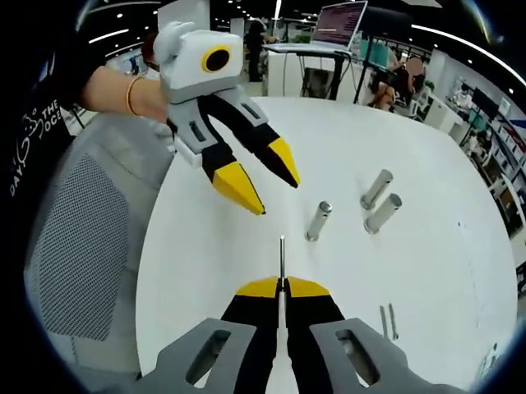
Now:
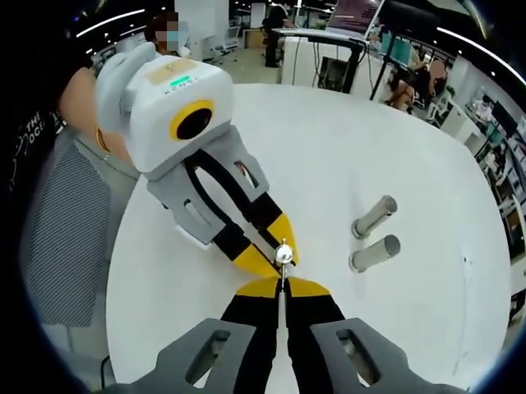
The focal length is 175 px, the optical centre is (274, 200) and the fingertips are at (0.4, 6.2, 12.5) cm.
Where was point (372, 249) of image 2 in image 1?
[380, 210]
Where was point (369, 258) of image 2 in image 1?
[379, 218]
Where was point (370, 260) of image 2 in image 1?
[380, 220]
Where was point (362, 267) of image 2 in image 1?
[375, 228]
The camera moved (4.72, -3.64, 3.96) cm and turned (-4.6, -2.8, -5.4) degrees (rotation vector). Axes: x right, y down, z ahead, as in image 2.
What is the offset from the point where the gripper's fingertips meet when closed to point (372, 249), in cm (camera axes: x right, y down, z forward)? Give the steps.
Match in image 1: (380, 210)
Lens distortion: too large to triangulate
Estimated depth ≈ 13.5 cm
Right of the camera ≈ 8.9 cm
Down from the camera ≈ 4.4 cm
From the fingertips = (right, down, depth) - fingertips = (8.9, 4.4, 13.5) - (0.4, 6.2, 12.5) = (8.5, -1.8, 1.0) cm
Would closing now pinch that exact spot? no
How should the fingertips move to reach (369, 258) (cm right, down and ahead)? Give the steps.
Match in image 1: (379, 218)
Lens distortion: too large to triangulate
Estimated depth ≈ 13.8 cm
Right of the camera ≈ 8.8 cm
Down from the camera ≈ 5.4 cm
From the fingertips = (right, down, depth) - fingertips = (8.8, 5.4, 13.8) - (0.4, 6.2, 12.5) = (8.4, -0.8, 1.3) cm
Would closing now pinch that exact spot? no
